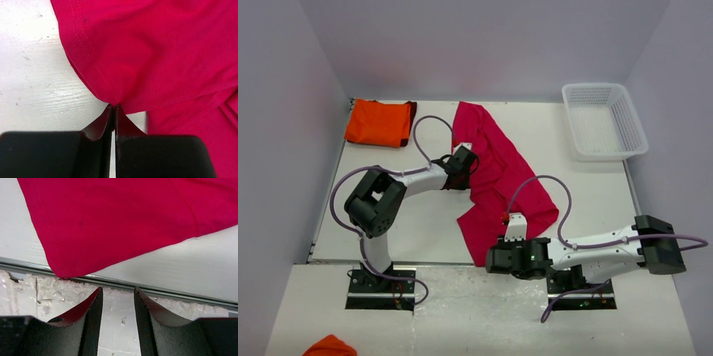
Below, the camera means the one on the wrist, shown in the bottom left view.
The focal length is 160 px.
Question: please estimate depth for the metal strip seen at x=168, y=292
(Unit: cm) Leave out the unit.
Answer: 18.8

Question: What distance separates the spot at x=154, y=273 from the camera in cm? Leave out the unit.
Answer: 18.5

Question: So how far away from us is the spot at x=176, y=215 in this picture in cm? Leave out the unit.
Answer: 16.0

